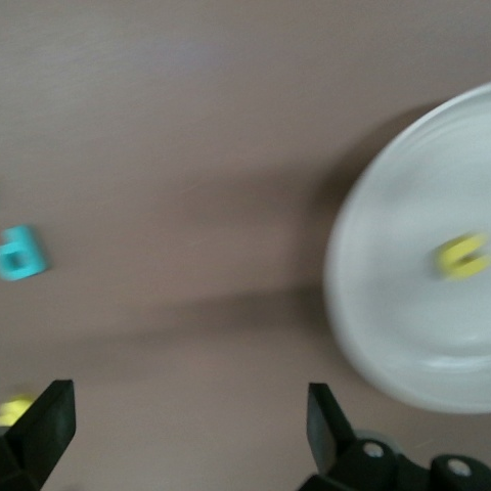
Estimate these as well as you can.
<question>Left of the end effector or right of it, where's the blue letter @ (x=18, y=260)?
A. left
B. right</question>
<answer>A</answer>
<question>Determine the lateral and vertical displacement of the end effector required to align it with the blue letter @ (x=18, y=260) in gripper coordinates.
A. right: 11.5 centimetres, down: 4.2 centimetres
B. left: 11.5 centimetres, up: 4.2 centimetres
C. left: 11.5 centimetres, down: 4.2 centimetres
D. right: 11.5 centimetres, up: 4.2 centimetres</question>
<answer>B</answer>
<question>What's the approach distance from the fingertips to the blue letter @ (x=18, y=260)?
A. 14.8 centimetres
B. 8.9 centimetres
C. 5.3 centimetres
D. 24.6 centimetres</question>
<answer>B</answer>
